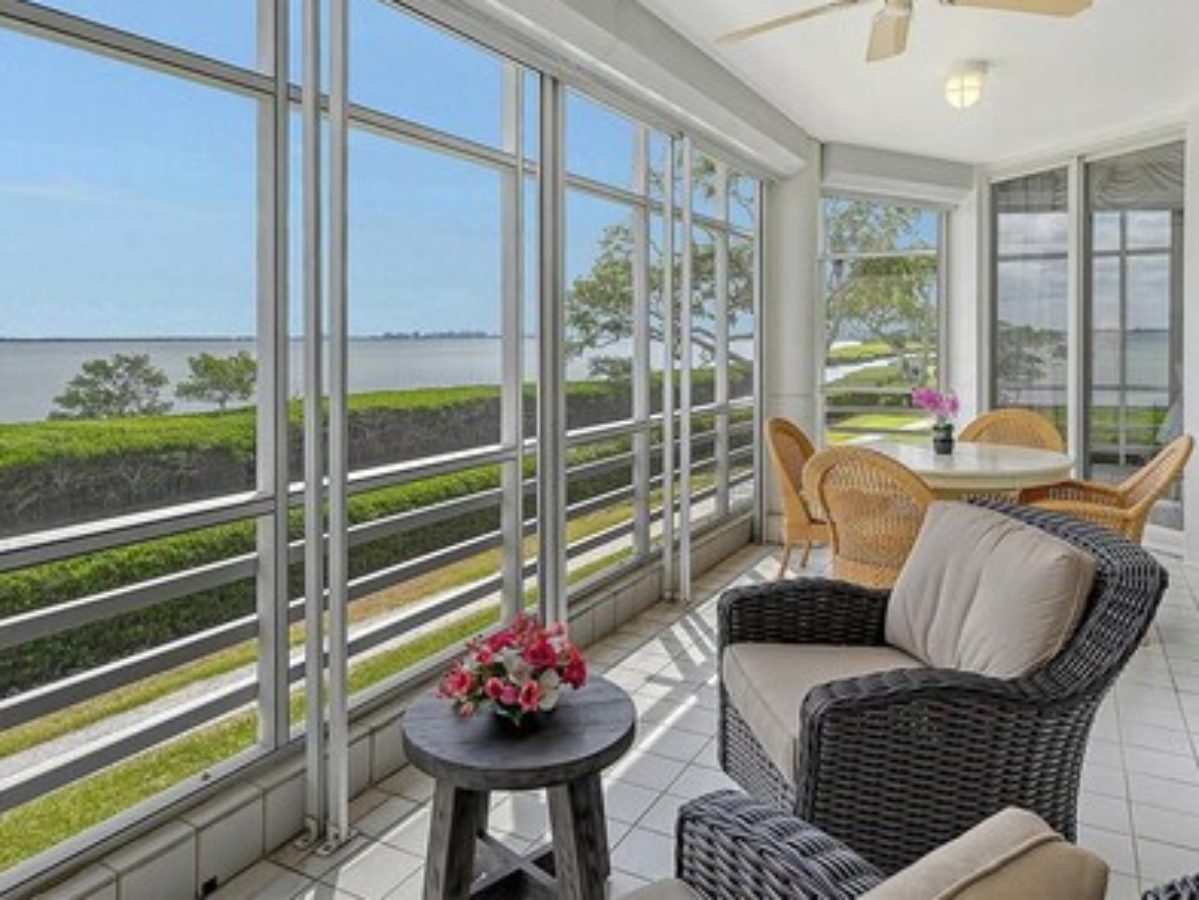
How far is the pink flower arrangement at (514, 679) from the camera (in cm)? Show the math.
Edges: (460, 717), (565, 628)
True size ~ 28.5 cm
Size in pixels = sqrt((565 - 460)**2 + (717 - 628)**2) = 138 px
Focal length ~ 900 px
Distance from the camera = focal length * true size / size in pixels = 900 * 28.5 / 138 = 185.9 cm
